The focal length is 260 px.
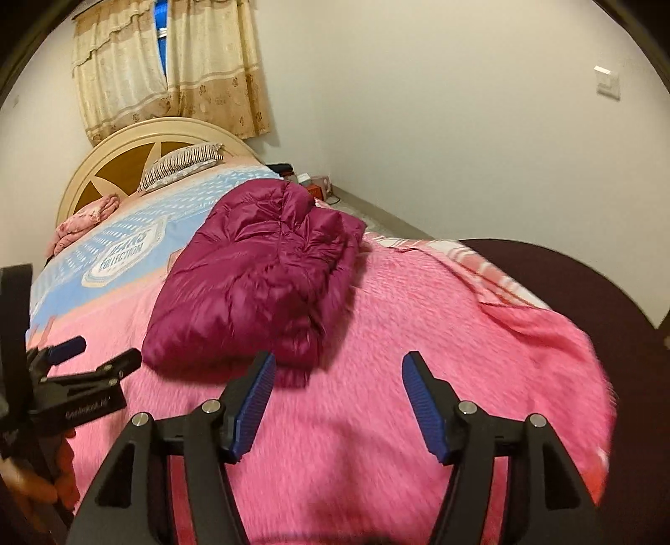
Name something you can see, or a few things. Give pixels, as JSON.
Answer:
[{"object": "dark footboard", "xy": [586, 285]}]

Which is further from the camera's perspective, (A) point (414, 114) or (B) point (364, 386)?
(A) point (414, 114)

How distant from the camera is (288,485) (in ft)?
0.452

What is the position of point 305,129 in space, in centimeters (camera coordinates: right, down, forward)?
(-25.2, -129.2, 179.9)

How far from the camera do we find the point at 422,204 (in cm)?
127.2

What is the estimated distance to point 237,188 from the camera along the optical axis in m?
0.366

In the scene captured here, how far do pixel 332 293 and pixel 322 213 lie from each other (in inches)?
4.83

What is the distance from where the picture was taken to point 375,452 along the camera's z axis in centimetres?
15.0

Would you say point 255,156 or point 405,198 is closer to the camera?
point 405,198

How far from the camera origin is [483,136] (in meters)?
0.747

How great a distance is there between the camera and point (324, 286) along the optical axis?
237 millimetres

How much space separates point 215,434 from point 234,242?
239 millimetres

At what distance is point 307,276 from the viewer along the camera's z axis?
22.0cm

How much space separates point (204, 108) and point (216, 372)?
1980 mm

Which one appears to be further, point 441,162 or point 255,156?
point 255,156

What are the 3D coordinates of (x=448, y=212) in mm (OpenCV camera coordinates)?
(540, -368, 1122)

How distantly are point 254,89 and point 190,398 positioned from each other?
2031 mm

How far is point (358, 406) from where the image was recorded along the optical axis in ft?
0.592
